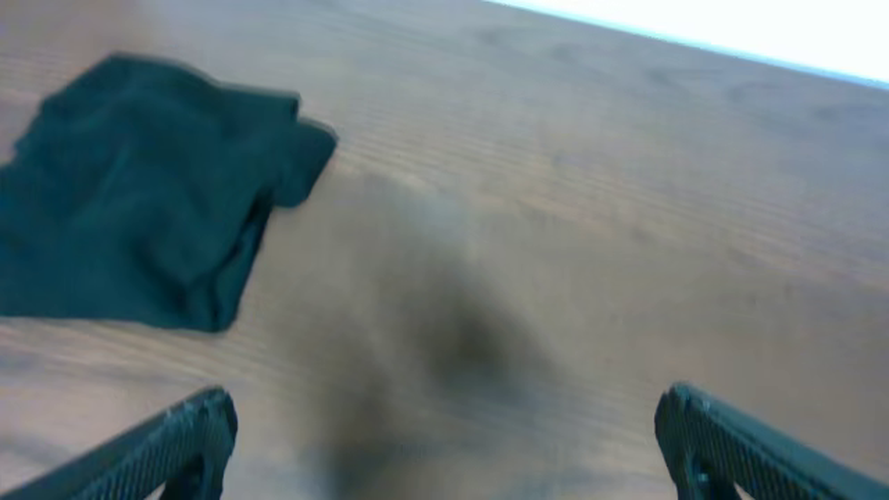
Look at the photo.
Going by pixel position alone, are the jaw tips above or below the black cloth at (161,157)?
In the frame, the jaw tips are below the black cloth at (161,157).
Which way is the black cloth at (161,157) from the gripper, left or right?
Horizontally, the black cloth is offset from the gripper to the left.
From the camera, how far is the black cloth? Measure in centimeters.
The camera sees the black cloth at a depth of 28.4 cm.
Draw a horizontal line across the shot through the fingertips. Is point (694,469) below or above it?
Point (694,469) appears below the fingertips in the shot.
